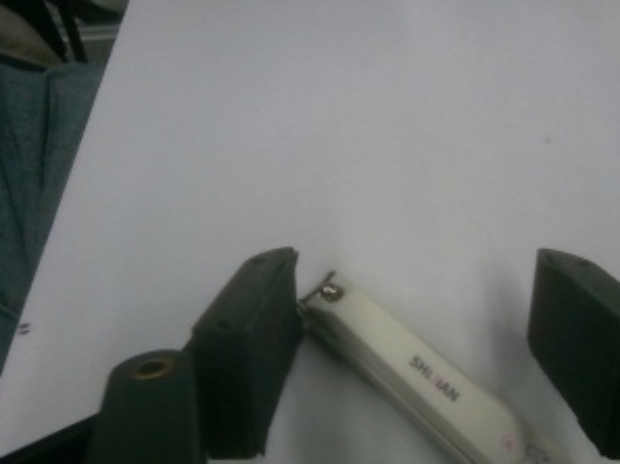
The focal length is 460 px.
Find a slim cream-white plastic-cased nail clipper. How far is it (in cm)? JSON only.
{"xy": [435, 389], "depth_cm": 9.3}
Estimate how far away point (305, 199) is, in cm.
13.1
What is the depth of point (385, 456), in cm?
9.9
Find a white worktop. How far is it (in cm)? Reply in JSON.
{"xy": [435, 126], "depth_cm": 14.4}
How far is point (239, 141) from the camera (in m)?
0.141
